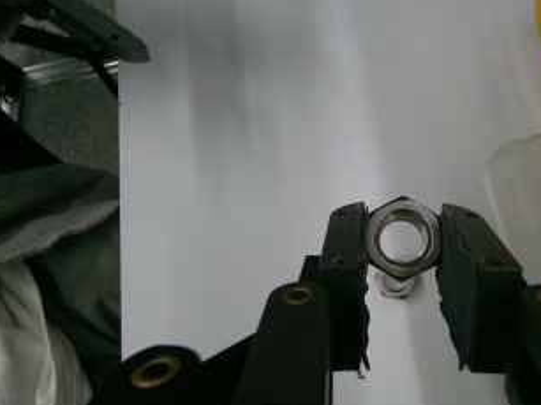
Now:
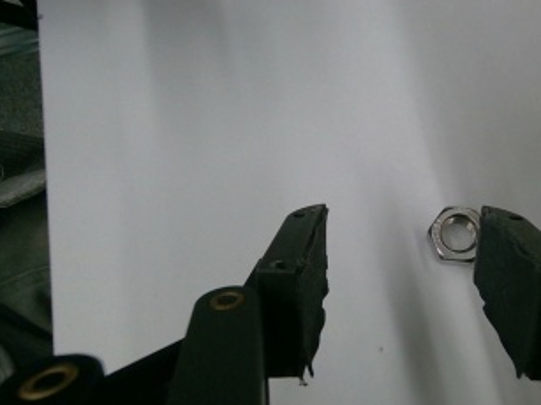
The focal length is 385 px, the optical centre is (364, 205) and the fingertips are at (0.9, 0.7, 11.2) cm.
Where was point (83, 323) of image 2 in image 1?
[141, 326]
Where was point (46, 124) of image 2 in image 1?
[122, 170]
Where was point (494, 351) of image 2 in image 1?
[436, 350]
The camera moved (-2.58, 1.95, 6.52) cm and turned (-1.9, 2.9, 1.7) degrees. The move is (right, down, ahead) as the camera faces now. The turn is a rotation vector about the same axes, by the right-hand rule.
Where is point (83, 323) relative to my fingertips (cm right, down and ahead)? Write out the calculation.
Match in image 1: (141, 326)
Lens distortion: small
Without the rotation = (141, 326) rotated by (1.9, -2.9, -1.7) degrees = (120, 323)
Disparity in x = 120 − 83 = 37 px
Pixels from centre = 120 − 364 = -244 px
Depth = (focal length × move right − pixels from centre × move ahead) ÷ disparity = (385 × (-2.58) − (-244) × 6.52) ÷ 37 = (-993.3 − (-1590.88)) ÷ 37 = 597.58 ÷ 37 = 16.2 cm
Right of the camera ≈ -12.0 cm
Down from the camera ≈ 5.0 cm
From the fingertips = (right, down, depth) − fingertips = (-12.0, 5.0, 16.2) − (0.9, 0.7, 11.2) = (-12.9, 4.3, 5.0) cm
Between the fingers? no
